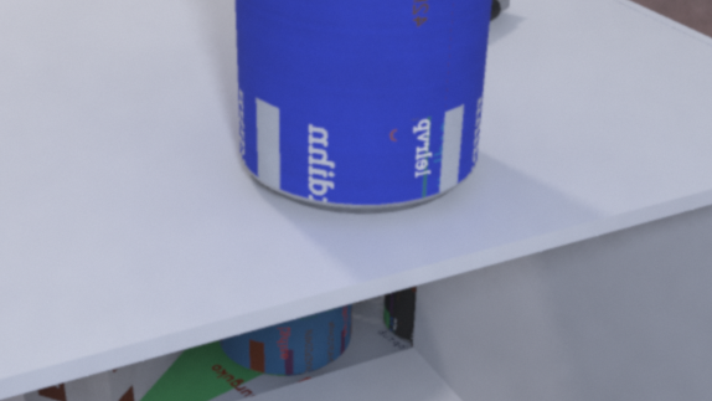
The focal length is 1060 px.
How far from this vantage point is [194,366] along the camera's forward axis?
2.146ft

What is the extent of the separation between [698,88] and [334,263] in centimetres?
16.5

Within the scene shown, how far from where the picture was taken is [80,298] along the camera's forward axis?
0.24 metres

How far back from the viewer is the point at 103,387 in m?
0.59

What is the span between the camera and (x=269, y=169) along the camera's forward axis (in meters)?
0.28

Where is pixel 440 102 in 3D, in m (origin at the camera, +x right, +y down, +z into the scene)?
(0.021, -0.024, 0.263)

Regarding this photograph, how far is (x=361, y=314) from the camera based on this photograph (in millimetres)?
707

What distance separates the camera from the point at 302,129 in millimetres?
263

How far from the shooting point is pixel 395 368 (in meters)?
0.65

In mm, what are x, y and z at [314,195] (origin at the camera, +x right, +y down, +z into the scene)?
(-11, -1, 271)

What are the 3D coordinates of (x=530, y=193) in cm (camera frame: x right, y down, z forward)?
(4.7, -0.2, 28.8)

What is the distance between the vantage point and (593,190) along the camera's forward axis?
0.29 metres

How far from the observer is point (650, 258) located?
445 millimetres
